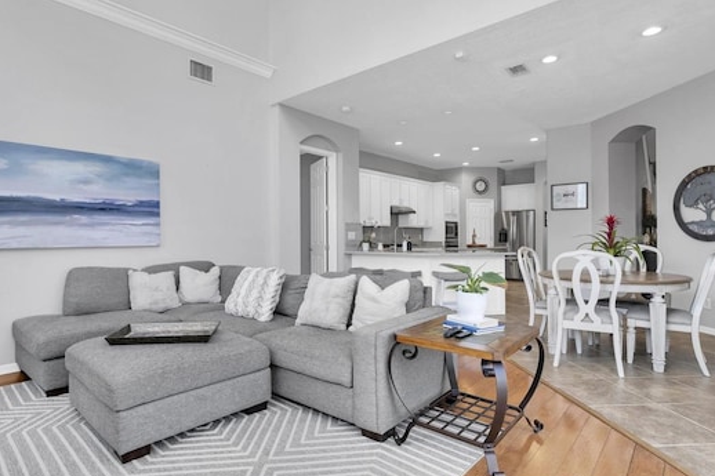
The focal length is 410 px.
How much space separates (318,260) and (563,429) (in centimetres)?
451

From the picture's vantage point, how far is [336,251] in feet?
20.6

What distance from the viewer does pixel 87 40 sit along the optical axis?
3746 millimetres

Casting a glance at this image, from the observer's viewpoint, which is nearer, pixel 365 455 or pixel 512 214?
pixel 365 455

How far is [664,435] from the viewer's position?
8.00 ft

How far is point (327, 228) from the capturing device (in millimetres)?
6407

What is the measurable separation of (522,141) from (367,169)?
294 cm

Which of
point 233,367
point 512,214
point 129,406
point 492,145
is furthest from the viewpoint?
point 512,214

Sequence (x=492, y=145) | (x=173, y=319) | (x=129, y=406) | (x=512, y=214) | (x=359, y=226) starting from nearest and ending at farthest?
(x=129, y=406) < (x=173, y=319) < (x=359, y=226) < (x=492, y=145) < (x=512, y=214)

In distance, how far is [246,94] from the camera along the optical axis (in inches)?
203

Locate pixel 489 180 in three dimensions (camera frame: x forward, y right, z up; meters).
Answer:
(10.54, 3.28, 1.46)

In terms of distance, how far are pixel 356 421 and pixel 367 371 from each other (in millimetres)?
327

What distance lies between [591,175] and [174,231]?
605cm

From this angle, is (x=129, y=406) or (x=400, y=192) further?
(x=400, y=192)

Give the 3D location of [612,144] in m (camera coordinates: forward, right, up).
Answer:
(6.31, 3.74, 1.39)

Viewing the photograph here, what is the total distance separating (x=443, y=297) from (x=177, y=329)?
3892 mm

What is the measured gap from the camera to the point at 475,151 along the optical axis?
8.62 meters

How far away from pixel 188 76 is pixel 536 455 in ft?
15.6

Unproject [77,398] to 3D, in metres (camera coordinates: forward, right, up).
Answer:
(2.34, -1.67, -0.96)

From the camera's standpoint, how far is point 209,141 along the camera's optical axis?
15.6 feet

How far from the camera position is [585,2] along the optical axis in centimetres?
322

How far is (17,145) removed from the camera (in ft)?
10.7

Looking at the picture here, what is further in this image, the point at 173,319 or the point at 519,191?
the point at 519,191
